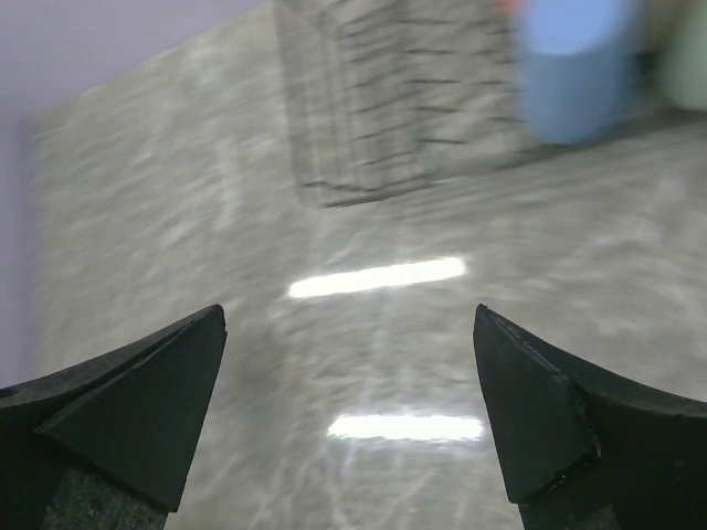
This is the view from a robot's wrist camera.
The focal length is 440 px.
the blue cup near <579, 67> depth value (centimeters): 27.3
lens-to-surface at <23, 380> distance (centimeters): 73.9
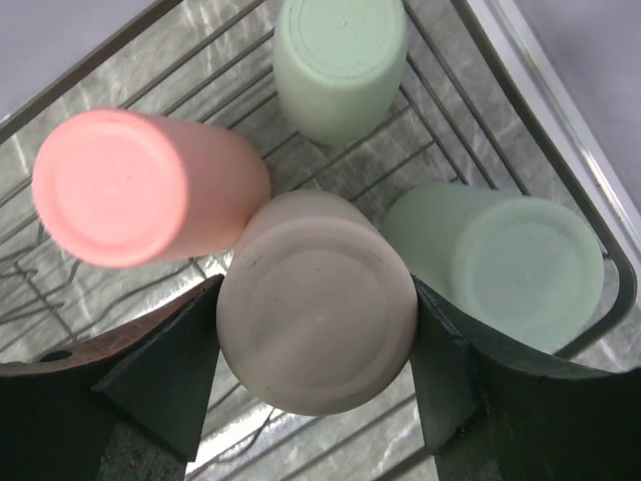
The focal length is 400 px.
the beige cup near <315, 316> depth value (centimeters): 11.5
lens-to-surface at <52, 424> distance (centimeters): 5.8
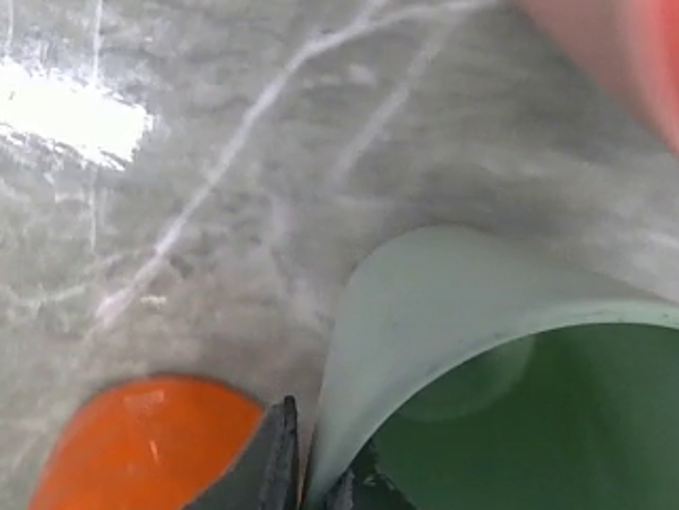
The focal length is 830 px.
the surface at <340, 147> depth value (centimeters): 25.0
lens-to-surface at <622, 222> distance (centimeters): 26.8
